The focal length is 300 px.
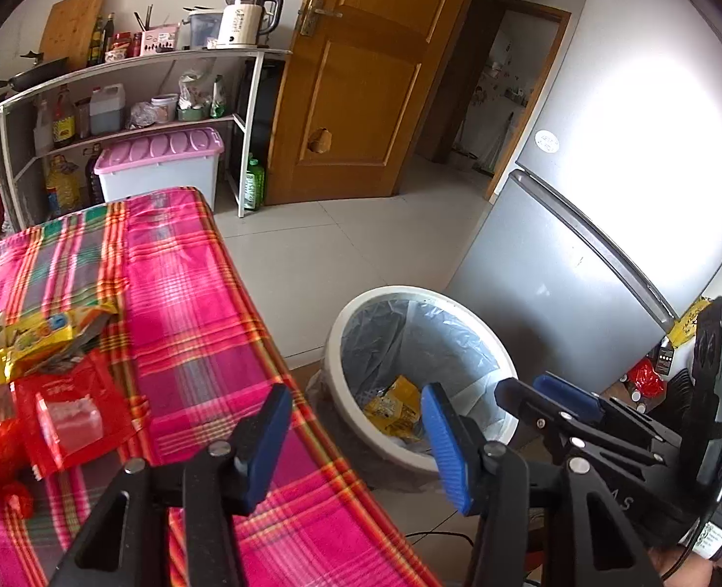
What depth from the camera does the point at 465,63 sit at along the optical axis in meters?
2.075

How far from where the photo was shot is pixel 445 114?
2430mm

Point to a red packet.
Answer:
(69, 411)

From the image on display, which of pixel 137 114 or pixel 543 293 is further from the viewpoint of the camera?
pixel 137 114

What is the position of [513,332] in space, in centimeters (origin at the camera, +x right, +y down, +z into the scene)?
(35.9, 8.6, 64.3)

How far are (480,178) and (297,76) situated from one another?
257.3 centimetres

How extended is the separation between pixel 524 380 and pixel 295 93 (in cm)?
125.8

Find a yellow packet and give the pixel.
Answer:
(40, 338)

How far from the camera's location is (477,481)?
0.065 metres

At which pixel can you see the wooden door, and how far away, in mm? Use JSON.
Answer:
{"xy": [355, 86], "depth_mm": 1109}

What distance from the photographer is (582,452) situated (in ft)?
0.266

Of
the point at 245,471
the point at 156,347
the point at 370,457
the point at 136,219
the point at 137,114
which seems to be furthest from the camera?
the point at 137,114

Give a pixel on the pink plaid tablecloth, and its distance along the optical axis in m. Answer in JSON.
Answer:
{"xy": [187, 308], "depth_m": 0.232}

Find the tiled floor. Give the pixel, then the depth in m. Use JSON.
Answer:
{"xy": [340, 249], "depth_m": 1.247}

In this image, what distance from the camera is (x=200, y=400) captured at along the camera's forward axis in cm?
18.1

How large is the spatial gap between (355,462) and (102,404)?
0.782 feet

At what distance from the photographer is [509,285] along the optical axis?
2.097 ft

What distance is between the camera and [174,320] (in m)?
0.219

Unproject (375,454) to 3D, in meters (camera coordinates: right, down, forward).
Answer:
(0.014, 0.144, 0.245)

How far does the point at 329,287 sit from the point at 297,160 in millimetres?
629

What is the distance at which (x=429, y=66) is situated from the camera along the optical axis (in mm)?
1178

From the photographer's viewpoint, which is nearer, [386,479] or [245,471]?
[245,471]
